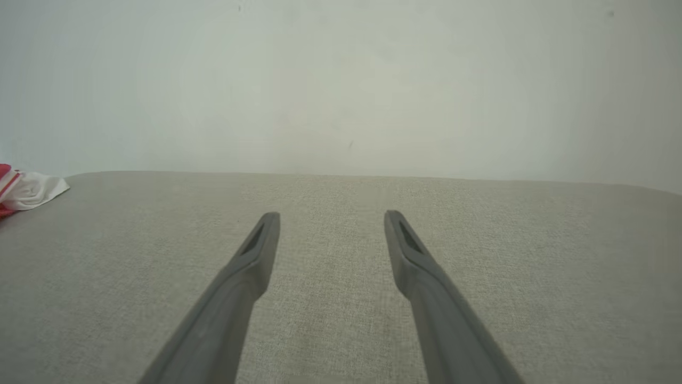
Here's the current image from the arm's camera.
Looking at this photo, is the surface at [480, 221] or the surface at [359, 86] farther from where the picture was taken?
surface at [359, 86]
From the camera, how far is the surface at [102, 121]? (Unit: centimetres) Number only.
62.2
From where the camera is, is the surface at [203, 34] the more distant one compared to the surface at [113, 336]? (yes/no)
Yes
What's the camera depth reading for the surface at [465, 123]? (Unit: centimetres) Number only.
47.2
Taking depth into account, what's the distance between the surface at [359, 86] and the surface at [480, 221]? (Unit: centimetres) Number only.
33.8
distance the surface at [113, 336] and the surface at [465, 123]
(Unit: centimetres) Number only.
54.8
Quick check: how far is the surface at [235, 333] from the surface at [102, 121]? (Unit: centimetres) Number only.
83.4
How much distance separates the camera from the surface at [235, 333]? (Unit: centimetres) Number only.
6.9
